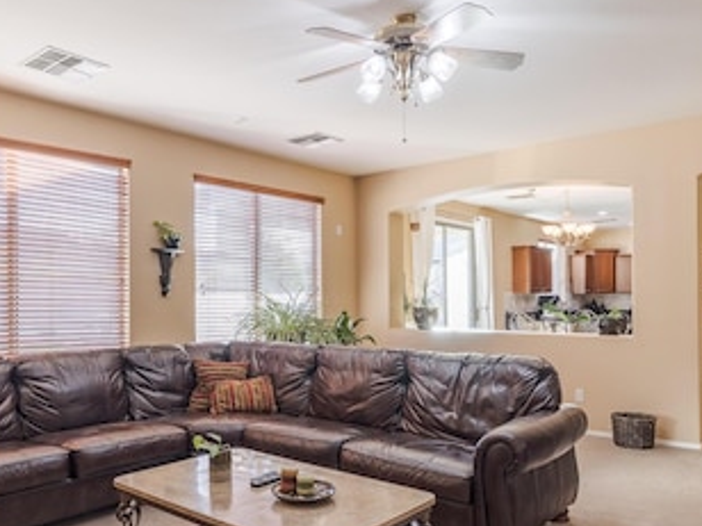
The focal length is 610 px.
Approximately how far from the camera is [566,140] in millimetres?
6170

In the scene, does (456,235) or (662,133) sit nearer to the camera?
(662,133)

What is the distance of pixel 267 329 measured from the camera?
20.1 ft

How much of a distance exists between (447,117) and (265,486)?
363 cm

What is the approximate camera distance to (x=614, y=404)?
5786 mm

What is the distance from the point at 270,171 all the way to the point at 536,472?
436cm

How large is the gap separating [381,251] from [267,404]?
3313 millimetres

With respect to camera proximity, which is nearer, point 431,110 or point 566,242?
point 431,110

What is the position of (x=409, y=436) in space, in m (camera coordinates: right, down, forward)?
(0.36, 1.12, 3.87)

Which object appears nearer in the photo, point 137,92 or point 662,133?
point 137,92

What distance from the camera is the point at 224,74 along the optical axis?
13.6 ft

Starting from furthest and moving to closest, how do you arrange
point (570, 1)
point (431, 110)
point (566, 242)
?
point (566, 242) → point (431, 110) → point (570, 1)

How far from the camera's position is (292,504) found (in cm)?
245

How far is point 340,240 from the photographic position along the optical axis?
294 inches

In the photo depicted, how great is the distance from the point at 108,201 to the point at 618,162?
455 centimetres

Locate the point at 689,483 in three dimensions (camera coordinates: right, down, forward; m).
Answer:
(2.32, 1.55, 4.34)

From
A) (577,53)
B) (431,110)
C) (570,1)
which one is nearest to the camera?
(570,1)

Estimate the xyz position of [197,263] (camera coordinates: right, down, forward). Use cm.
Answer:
(-149, 2, 571)

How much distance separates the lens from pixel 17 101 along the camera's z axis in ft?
14.5

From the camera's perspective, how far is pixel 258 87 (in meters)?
4.44

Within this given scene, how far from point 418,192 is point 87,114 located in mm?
3741

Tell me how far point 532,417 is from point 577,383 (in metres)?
2.85

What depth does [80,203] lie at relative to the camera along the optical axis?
478cm
